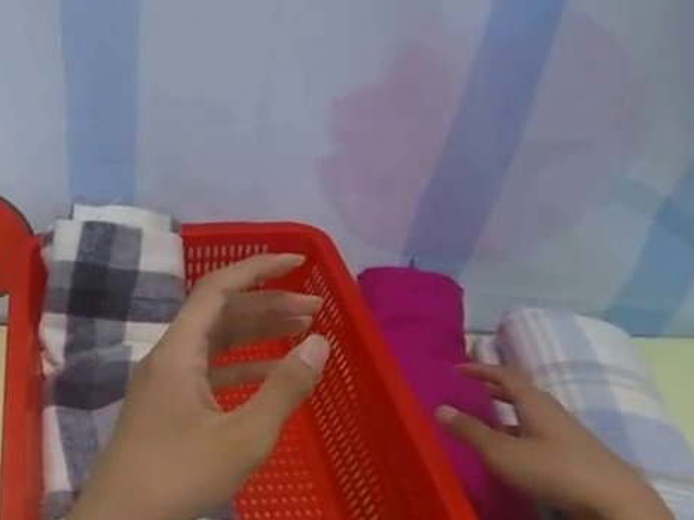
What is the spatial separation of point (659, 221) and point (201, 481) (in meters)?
0.535

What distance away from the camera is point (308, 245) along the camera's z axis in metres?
0.651

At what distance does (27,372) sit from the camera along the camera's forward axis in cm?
48.3

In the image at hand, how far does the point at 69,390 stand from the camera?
49.2 centimetres

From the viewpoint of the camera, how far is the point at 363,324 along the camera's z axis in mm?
587

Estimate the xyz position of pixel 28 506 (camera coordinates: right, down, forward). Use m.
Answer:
(-0.171, 0.153, 0.396)

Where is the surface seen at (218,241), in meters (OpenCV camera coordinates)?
(-0.101, -0.017, 0.627)

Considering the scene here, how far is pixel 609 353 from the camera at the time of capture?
0.678 m

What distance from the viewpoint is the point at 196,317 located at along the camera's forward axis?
32.4 cm

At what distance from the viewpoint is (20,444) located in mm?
433

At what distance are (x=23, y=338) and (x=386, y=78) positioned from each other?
0.332 metres

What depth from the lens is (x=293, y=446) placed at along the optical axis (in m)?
0.596

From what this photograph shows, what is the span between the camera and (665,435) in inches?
24.30

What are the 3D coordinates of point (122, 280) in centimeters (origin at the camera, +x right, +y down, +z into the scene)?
(-16.1, 1.6, 55.2)
